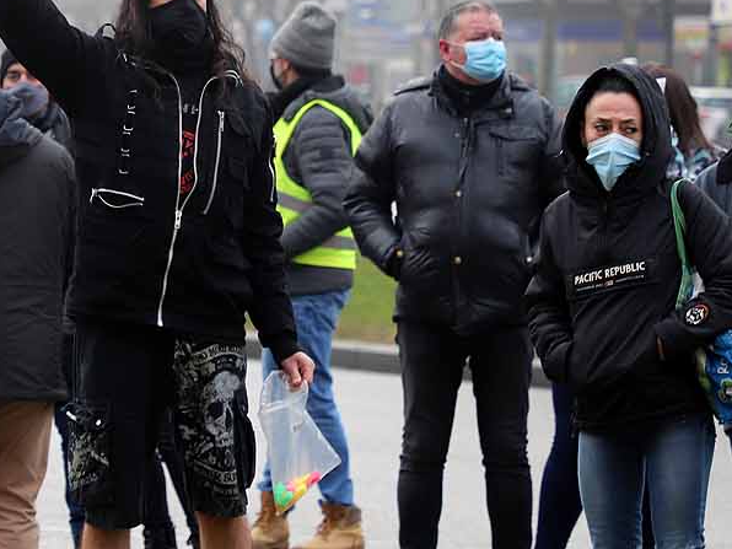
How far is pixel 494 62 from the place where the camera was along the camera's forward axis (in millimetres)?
16466

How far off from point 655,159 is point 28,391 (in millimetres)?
2338

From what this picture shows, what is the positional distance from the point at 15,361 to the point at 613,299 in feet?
7.08

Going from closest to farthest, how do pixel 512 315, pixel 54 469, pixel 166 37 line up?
pixel 166 37, pixel 512 315, pixel 54 469

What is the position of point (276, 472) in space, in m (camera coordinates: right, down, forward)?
(-0.24, 0.53, 14.83)

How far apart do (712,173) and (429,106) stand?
8.11 ft

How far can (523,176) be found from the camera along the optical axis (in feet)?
54.9

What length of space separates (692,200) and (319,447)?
190 cm

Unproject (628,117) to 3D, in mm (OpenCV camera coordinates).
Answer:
(624, -374, 13053)

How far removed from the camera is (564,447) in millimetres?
17358

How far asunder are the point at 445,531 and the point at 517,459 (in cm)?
414

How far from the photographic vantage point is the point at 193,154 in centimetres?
1303

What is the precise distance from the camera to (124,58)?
13008 mm

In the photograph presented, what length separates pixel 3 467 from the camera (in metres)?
15.1

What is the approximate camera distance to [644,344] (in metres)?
13.1

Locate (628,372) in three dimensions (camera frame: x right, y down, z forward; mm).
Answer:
(624, 234, 13067)

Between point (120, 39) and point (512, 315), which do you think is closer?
point (120, 39)

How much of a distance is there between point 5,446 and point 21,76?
14.5ft

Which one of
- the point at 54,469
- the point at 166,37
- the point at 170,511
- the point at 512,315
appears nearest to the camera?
the point at 166,37

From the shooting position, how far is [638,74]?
1314cm

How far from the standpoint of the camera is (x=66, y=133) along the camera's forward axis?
19.7m

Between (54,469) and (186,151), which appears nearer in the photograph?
(186,151)

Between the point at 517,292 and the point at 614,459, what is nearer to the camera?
the point at 614,459
